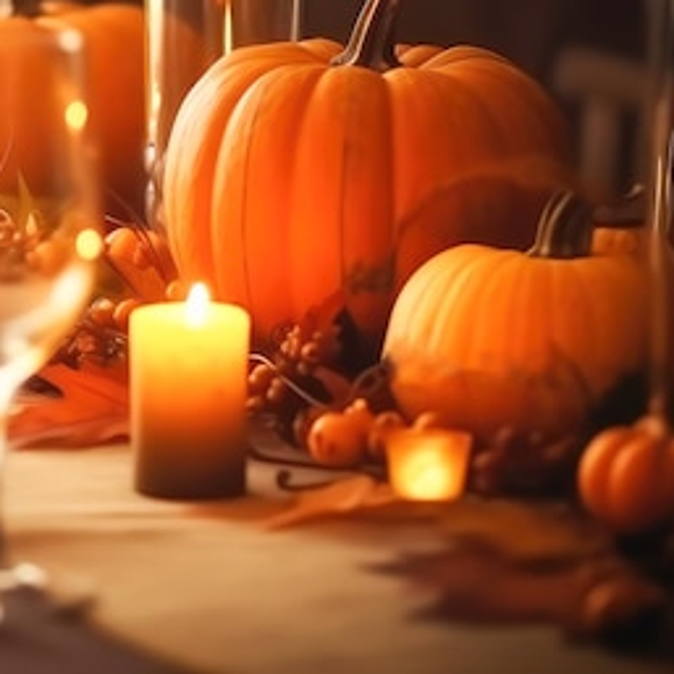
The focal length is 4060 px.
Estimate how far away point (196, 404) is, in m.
1.71
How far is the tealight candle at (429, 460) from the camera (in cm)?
171.2
